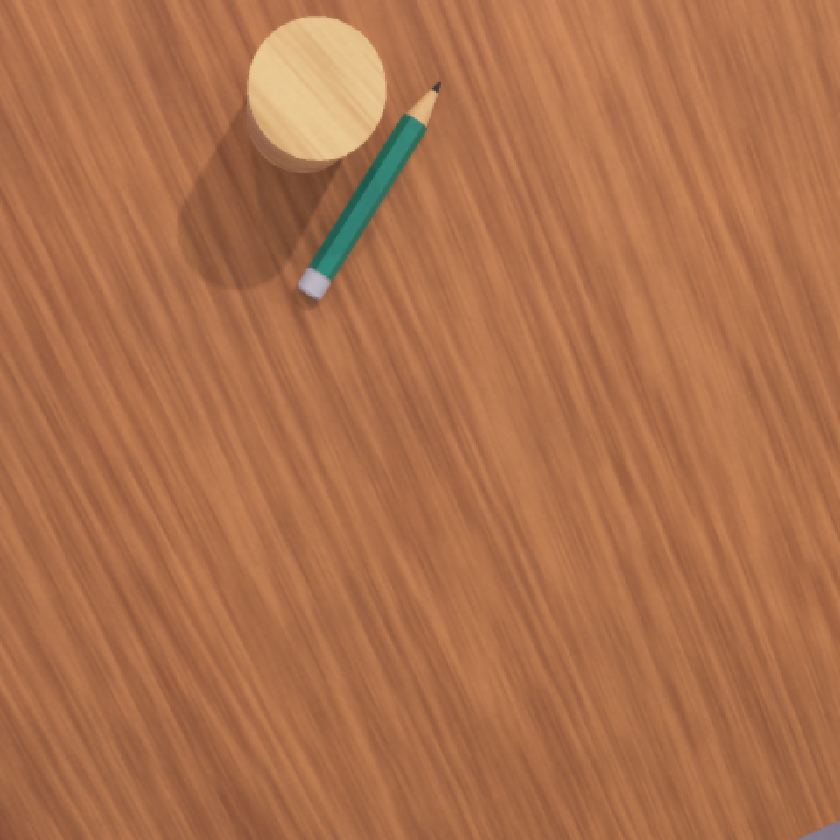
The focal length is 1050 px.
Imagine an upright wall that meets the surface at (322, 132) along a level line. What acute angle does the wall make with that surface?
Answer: 90°.
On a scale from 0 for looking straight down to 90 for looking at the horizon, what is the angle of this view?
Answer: 14°.
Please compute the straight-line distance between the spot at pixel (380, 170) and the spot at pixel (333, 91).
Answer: 7.2 cm.
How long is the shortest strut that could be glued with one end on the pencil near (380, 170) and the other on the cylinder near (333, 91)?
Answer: 1.0 cm.
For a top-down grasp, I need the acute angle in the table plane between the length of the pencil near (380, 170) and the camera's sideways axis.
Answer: 57°.
